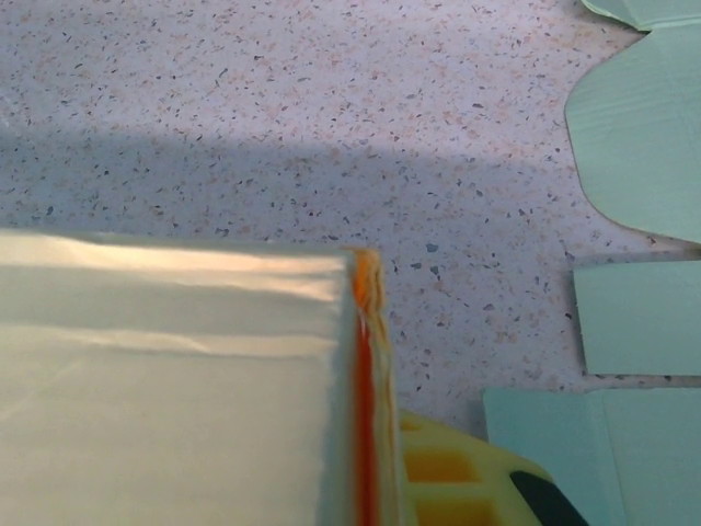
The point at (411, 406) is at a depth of 14 cm.
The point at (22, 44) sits 24 cm from the camera.
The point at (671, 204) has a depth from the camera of 15 cm.
